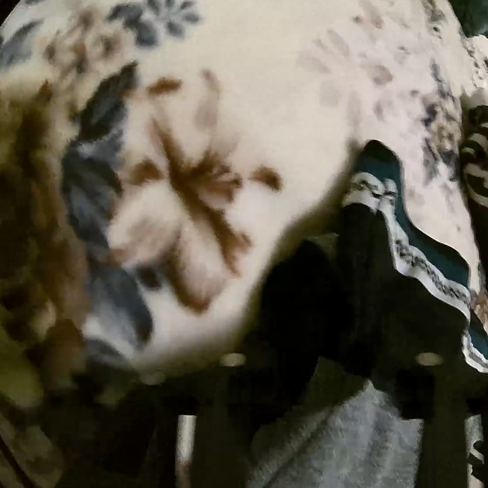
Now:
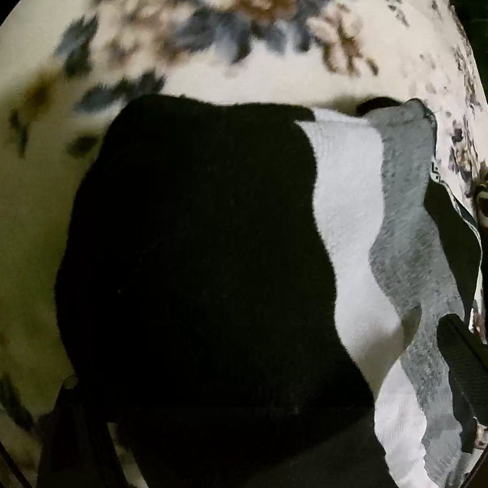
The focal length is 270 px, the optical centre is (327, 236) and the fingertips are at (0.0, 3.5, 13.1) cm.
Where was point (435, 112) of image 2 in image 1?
[393, 114]
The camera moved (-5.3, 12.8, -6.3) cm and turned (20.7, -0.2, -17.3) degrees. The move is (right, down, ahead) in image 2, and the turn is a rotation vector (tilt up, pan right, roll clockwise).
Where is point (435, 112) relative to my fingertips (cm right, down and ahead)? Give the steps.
Same point in image 1: (393, 114)
Lens distortion: too large to triangulate
Depth by eye ~ 25.8 cm
Right of the camera ~ 11.9 cm
Down from the camera ~ -13.6 cm
Offset = (right, down, depth) - fingertips = (11.9, -13.6, 25.8) - (0.0, 3.5, 13.1) = (11.9, -17.1, 12.7) cm
Between the fingers? no
